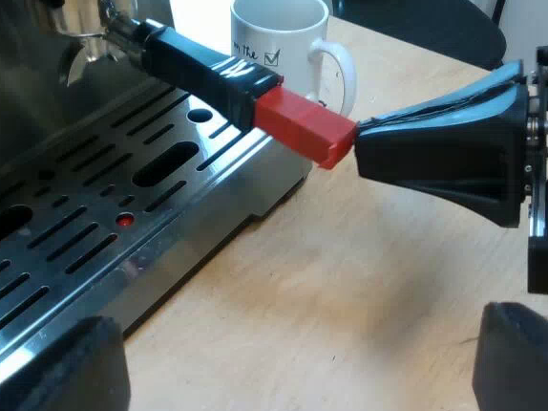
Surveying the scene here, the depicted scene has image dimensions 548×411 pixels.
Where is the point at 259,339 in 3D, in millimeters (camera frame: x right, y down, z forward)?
(-9, 84, 362)

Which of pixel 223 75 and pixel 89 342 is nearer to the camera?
pixel 89 342

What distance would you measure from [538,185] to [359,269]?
0.197 metres

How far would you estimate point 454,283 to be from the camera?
403 millimetres

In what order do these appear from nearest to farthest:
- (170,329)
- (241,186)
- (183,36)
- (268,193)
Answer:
(183,36), (170,329), (241,186), (268,193)

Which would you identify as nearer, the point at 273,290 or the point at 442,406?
the point at 442,406

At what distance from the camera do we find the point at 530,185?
23.0 centimetres

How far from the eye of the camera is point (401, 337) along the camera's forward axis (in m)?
0.368

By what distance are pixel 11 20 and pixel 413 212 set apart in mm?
304

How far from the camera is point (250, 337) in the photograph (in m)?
0.362

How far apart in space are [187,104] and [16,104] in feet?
0.398

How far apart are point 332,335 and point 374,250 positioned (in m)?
0.083

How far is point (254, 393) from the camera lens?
33.5 cm

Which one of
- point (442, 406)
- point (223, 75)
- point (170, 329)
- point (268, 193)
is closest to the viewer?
point (223, 75)

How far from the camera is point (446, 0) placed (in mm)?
1100

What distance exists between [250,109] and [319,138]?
0.138ft

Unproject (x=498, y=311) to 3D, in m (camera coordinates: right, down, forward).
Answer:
(0.042, 0.020, 0.109)

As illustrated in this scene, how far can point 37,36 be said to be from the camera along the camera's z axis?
362mm

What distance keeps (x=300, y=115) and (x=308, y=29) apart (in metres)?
0.211

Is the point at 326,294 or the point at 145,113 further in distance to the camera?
the point at 145,113

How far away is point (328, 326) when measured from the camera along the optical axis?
37.2cm

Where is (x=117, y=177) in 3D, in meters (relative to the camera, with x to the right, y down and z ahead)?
(-0.101, -0.018, 0.380)

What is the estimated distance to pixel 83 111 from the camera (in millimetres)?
417
